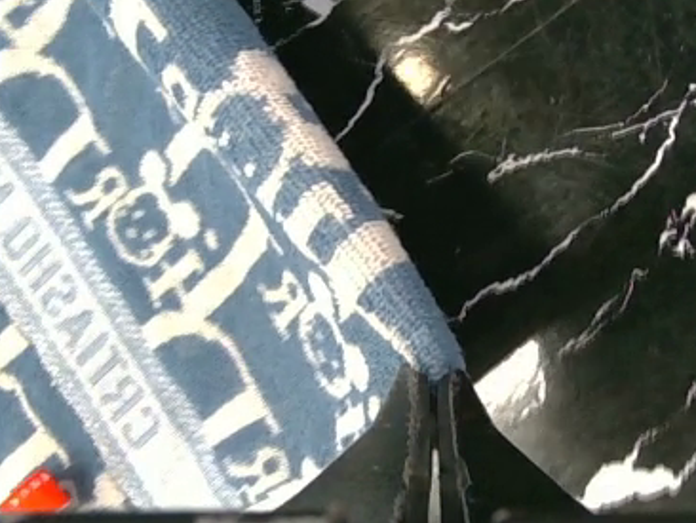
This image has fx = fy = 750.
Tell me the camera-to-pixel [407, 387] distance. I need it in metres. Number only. 0.130
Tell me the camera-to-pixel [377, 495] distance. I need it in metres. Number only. 0.084
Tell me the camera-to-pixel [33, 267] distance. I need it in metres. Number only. 0.276
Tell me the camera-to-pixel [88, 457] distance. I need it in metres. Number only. 0.271
